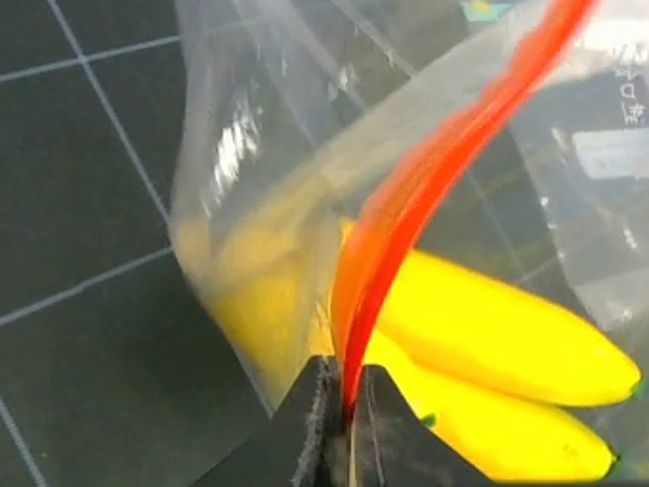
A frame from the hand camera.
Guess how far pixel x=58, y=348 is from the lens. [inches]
13.4 inches.
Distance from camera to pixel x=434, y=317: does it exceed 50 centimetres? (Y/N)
N.
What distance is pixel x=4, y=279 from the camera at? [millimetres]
339 millimetres.
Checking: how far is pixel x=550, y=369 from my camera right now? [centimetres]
23.6 centimetres.
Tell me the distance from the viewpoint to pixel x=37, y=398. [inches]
12.9 inches.
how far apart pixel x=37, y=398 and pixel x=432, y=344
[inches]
7.3 inches.
